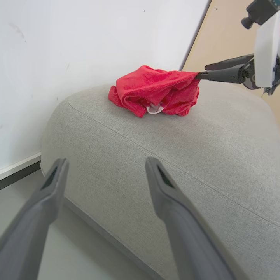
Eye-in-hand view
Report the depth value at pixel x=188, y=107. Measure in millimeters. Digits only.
435
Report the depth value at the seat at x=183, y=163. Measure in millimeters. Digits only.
348
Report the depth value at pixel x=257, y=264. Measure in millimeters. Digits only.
308
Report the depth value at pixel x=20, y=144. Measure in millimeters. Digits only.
507
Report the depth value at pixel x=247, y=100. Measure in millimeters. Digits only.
750
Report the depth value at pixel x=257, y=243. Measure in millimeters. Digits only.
307
